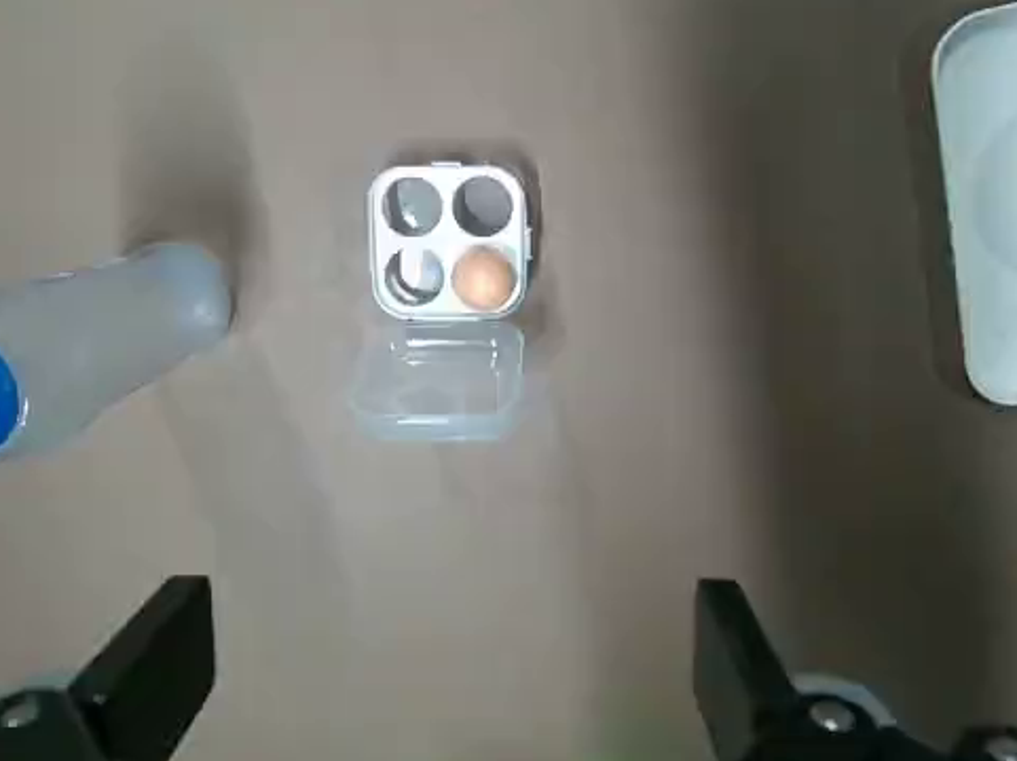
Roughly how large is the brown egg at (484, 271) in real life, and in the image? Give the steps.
Actual span ≈ 4.2 cm
Edges: (484, 248), (484, 311)
Apparent span = 311 - 248 = 63 px
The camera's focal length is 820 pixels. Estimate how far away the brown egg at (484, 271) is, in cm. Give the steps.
Distance = focal length × actual span / apparent span = 820 × 4.2 / 63 = 54.7 cm
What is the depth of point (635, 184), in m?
0.561
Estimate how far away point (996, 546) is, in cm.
59.5
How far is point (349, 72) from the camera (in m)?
0.558
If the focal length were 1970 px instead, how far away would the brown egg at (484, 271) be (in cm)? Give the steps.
Distance = focal length × actual span / apparent span = 1970 × 4.2 / 63 = 131.3 cm
